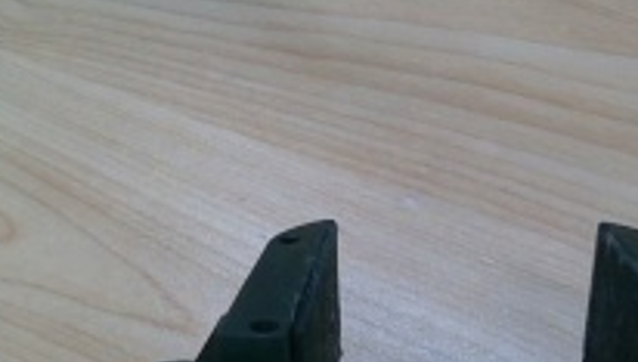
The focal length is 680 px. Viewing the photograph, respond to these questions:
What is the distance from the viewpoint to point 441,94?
17.2 centimetres

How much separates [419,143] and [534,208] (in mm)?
32

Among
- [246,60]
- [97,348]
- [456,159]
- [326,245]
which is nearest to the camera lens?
[326,245]

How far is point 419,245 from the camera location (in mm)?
140

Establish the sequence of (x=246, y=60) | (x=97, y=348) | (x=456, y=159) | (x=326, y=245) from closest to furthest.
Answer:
(x=326, y=245) < (x=97, y=348) < (x=456, y=159) < (x=246, y=60)

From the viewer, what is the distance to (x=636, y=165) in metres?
0.149

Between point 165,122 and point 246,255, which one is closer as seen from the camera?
point 246,255

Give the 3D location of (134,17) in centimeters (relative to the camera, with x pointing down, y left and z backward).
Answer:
(-4.6, 5.1, -20.6)

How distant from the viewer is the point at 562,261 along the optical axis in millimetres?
134

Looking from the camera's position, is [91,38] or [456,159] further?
[91,38]

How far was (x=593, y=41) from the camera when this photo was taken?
18.0 centimetres

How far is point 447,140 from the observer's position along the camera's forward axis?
161 mm

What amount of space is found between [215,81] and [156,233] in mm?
50

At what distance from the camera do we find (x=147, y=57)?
0.193 meters

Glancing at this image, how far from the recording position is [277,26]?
7.77 inches

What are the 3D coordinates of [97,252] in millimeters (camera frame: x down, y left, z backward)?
(15, 46, -149)

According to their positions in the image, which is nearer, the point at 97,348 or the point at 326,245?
the point at 326,245

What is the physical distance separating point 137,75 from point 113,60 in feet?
0.035

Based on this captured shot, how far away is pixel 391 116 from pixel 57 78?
89mm

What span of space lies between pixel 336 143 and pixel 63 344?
7.3 cm

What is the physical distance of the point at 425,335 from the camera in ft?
0.413

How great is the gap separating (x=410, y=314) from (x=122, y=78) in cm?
10.4

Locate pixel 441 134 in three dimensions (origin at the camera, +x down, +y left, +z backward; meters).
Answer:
(-0.011, -0.030, -0.162)
